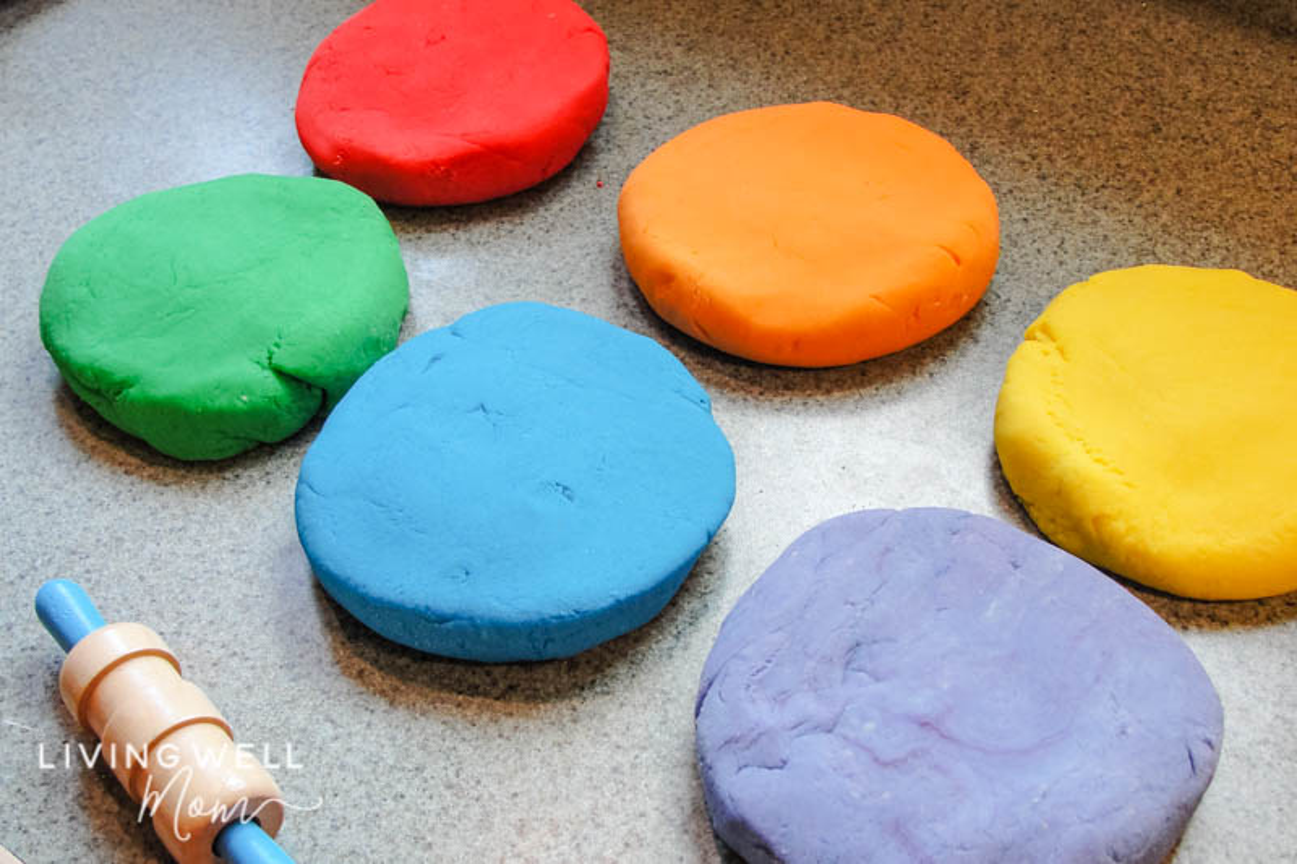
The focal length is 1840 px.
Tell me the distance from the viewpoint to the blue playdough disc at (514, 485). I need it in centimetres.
42.3 centimeters or so.
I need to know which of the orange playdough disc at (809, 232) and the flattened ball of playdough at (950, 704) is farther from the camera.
The orange playdough disc is further.
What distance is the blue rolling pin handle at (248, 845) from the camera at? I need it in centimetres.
The camera is 36.3 centimeters from the blue rolling pin handle at (248, 845).
